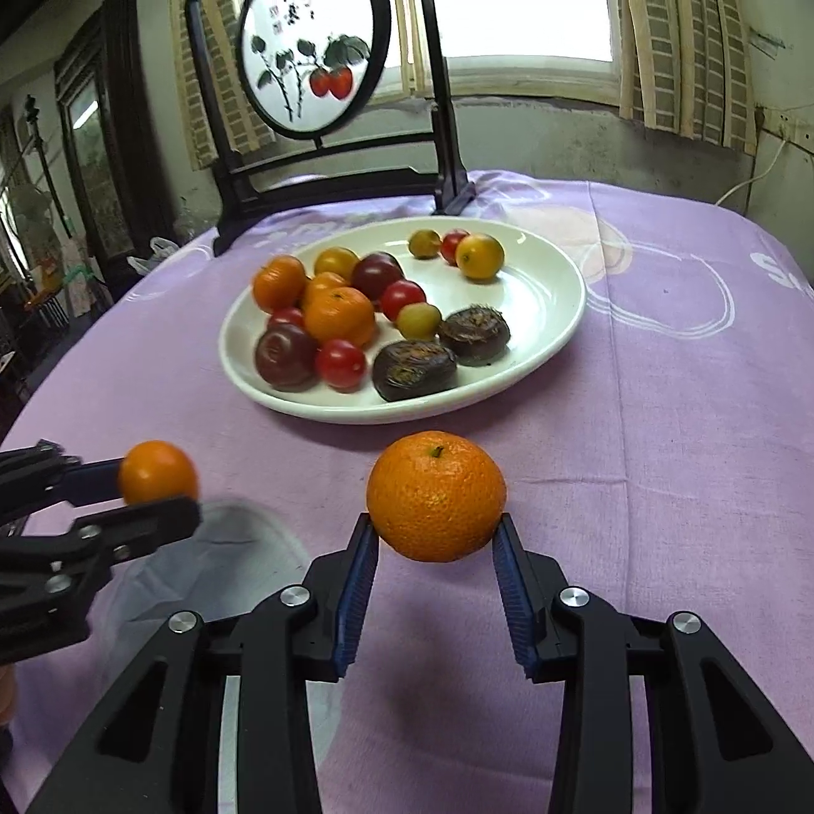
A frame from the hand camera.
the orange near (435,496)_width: 42 mm
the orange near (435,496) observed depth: 106 mm
